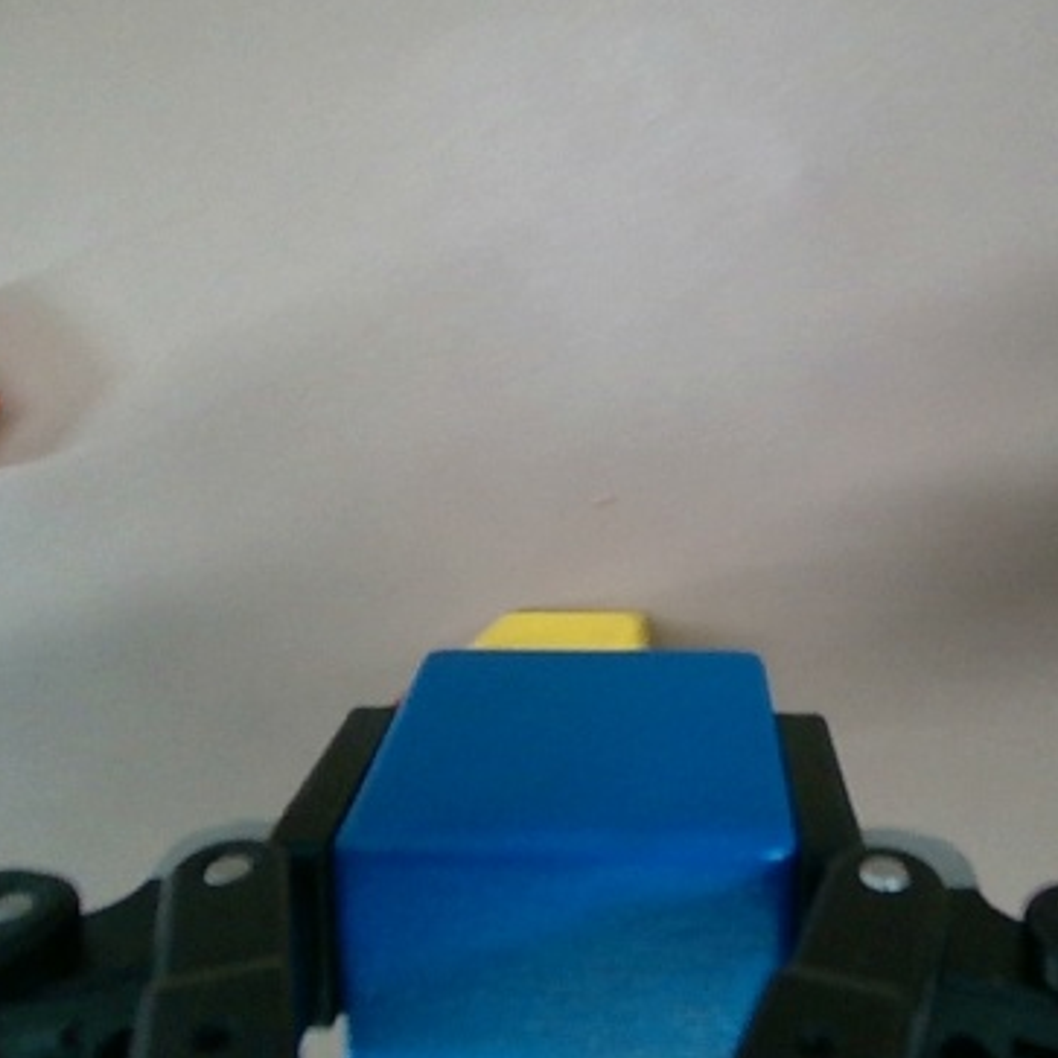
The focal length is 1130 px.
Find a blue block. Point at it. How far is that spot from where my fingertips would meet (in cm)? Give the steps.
Where the fingertips would meet: at (594, 776), depth ≈ 16.4 cm
Blue block: at (566, 840), depth ≈ 12.7 cm
Forward = object depth − fingertip depth = 12.7 − 16.4 = -3.7 cm
Right of the fingertips ≈ -0.1 cm
Down from the fingertips ≈ -0.6 cm
Distance = √(forward² + right² + down²) = √((-3.7)² + (-0.1)² + (-0.6)²) = 3.7 cm
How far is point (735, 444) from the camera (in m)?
0.361
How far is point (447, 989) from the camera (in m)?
0.129
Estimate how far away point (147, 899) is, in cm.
11.7
